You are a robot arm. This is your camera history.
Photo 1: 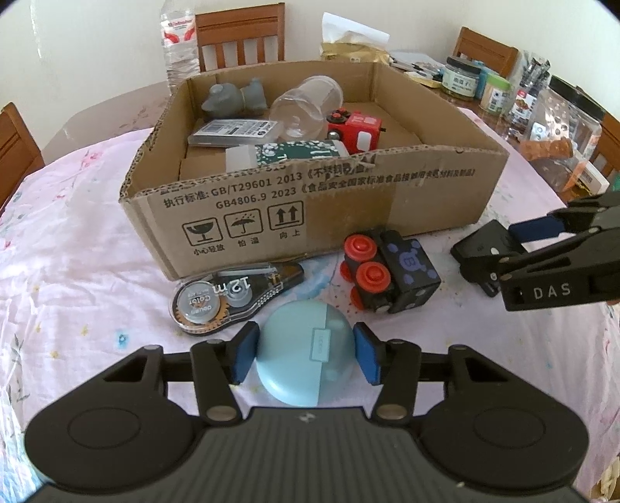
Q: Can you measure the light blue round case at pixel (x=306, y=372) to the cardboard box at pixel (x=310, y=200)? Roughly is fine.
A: 0.09 metres
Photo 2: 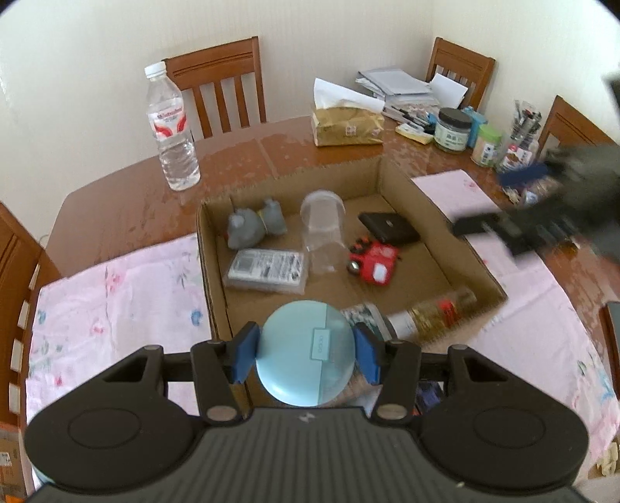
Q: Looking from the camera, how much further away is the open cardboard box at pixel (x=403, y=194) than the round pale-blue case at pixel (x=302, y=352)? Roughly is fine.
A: 0.21 metres
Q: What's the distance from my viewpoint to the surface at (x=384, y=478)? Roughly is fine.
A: 0.04 metres
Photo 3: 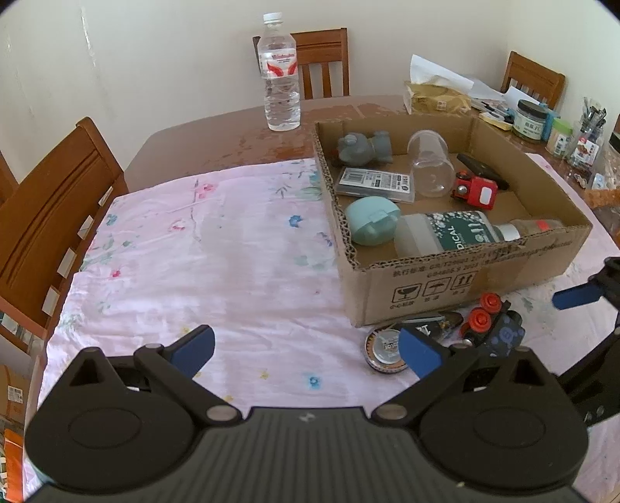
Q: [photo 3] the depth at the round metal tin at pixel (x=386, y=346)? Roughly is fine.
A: 0.20 metres
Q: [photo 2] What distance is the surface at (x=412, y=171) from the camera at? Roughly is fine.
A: 0.46 metres
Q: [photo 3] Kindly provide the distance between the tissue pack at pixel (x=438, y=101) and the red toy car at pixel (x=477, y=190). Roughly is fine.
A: 0.32 metres
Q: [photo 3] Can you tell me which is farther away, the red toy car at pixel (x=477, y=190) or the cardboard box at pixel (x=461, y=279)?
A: The red toy car
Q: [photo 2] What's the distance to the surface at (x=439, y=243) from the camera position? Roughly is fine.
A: 0.30 metres
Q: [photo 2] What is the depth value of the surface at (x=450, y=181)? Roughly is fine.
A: 0.44 metres
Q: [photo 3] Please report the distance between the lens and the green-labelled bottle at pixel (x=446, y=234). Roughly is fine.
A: 0.21 metres
